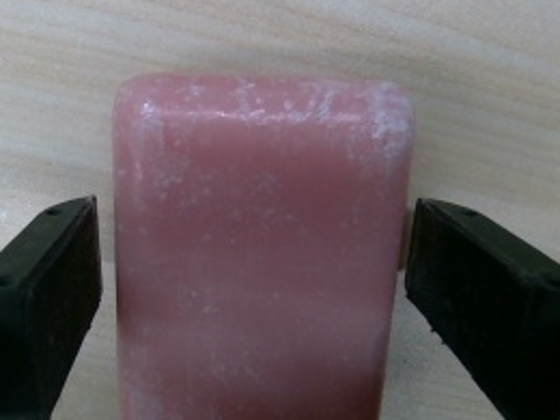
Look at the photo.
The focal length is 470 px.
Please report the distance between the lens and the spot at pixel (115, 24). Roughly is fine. 98 mm
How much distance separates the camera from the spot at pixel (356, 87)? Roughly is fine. 73 mm
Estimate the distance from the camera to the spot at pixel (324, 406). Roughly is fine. 81 mm
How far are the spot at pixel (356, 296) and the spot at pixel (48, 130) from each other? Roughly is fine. 77 mm
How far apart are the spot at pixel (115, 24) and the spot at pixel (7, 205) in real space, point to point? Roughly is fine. 50 mm
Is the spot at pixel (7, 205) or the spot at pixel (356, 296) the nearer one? The spot at pixel (356, 296)
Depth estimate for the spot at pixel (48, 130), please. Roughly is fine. 102 mm
